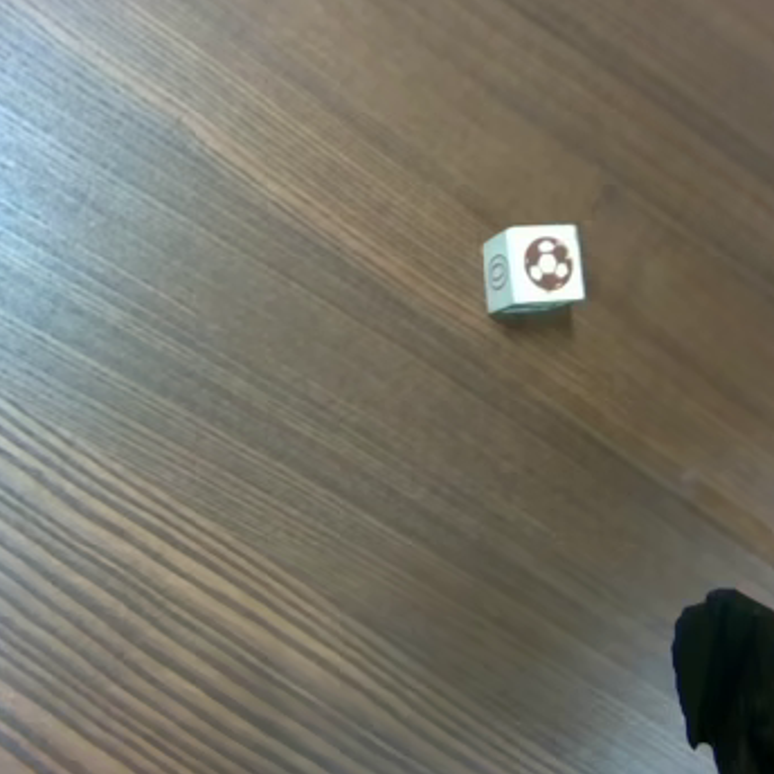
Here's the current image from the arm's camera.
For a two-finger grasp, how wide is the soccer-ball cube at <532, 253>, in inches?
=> 1.5 inches.
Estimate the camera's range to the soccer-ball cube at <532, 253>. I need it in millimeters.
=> 285 millimeters.
